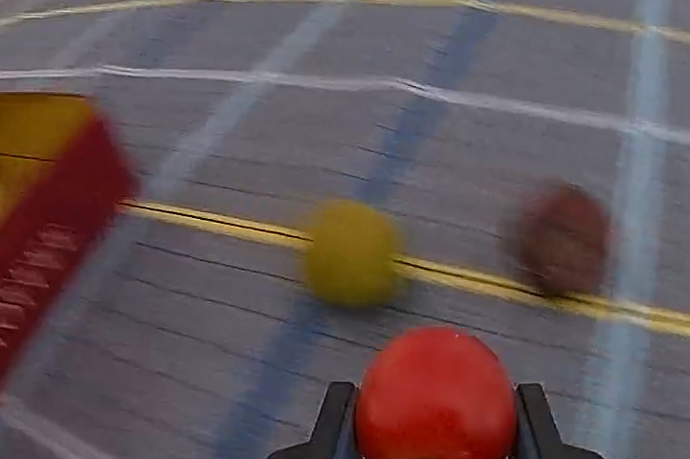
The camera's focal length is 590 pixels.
Input: Robot gripper fingers open to 6 cm: is the dark brown fruit seen at [567, 240] too wide to fit between them? Reply YES or NO.
Output: NO.
Input: Tell me which way the dark brown fruit seen at [567, 240] should move sideways to be centred in the frame.
Output: Left.
Input: Is the dark brown fruit seen at [567, 240] positioned nearer to the camera than the red tomato seen at [435, 403], or farther away from it? Answer with closer or farther.
Output: Farther.
Input: Left or right: which way does the dark brown fruit seen at [567, 240] travel to reach the green fruit seen at [352, 254] in this shot?
Output: Left.
Input: Is the green fruit seen at [352, 254] narrow enough relative to a 5 cm gripper opening? Reply YES or NO.
Output: YES.
Input: If the robot picked up the dark brown fruit seen at [567, 240], which horizontal direction would it need to carry it to reach the red tomato seen at [435, 403]?
Output: Left.
